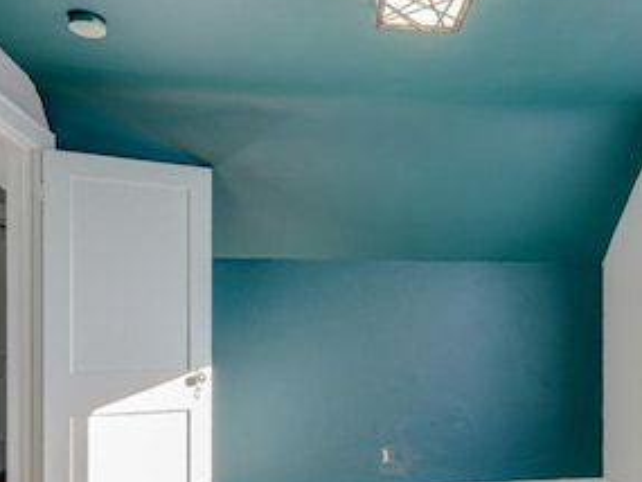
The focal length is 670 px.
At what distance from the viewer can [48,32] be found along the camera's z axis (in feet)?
9.10

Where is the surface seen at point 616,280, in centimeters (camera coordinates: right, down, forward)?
(180, 24, 391)

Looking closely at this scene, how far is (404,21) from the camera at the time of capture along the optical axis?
245 centimetres

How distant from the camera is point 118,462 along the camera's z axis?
3.18 meters

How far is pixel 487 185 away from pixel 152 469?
7.56 ft

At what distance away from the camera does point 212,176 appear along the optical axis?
371 centimetres

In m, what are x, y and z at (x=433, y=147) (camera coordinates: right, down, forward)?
(0.60, -0.47, 3.54)

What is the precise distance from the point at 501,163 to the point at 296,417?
1857 mm

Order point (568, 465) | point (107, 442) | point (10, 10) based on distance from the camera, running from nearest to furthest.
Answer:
point (10, 10) → point (107, 442) → point (568, 465)

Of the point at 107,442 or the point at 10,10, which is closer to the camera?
the point at 10,10

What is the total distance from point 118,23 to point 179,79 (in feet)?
1.69

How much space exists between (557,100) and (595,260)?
130cm

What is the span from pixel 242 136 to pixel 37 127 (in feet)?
3.00

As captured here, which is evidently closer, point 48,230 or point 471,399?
point 48,230

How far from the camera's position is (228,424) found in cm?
383

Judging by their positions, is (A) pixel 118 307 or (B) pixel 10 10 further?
(A) pixel 118 307

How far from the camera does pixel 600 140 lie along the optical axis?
11.5ft

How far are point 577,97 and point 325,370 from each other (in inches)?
79.6

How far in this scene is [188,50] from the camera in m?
2.85

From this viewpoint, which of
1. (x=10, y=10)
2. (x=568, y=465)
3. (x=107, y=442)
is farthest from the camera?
(x=568, y=465)

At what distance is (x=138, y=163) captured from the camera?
342 cm

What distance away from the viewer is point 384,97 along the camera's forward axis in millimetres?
3282

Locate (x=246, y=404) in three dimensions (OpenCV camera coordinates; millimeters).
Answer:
(-425, 961, 3868)
